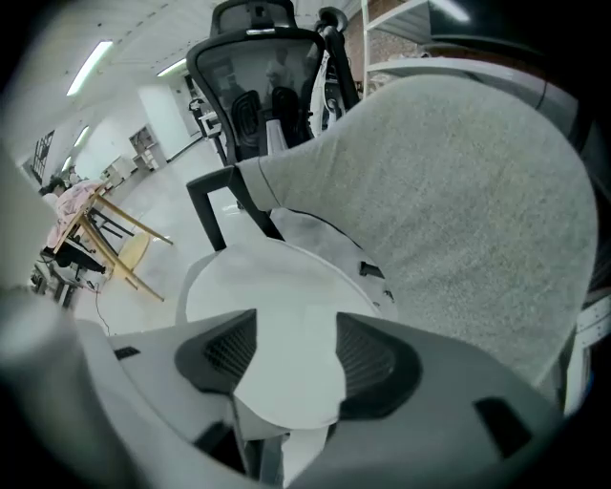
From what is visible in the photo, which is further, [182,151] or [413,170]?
[182,151]

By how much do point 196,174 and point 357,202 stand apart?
2.603 m

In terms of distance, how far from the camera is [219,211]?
119.3 cm

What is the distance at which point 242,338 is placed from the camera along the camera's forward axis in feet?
0.248

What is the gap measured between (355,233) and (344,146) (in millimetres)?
140

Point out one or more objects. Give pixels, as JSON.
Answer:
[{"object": "cushion", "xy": [458, 201]}]

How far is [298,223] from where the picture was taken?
101.8cm

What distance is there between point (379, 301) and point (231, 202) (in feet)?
4.497

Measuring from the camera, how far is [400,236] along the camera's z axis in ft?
0.552

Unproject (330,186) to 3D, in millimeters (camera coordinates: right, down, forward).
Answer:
(53, -93, 222)

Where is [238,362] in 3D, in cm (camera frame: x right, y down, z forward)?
(-3.7, 7.3, 7.0)

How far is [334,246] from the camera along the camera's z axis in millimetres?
880

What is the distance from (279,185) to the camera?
0.257 m

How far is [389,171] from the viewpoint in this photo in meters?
0.148

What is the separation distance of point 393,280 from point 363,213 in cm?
11.1

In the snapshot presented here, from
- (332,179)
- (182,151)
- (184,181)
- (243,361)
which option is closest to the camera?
(243,361)

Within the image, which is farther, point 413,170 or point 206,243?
point 206,243

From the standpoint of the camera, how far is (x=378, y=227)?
0.647 ft
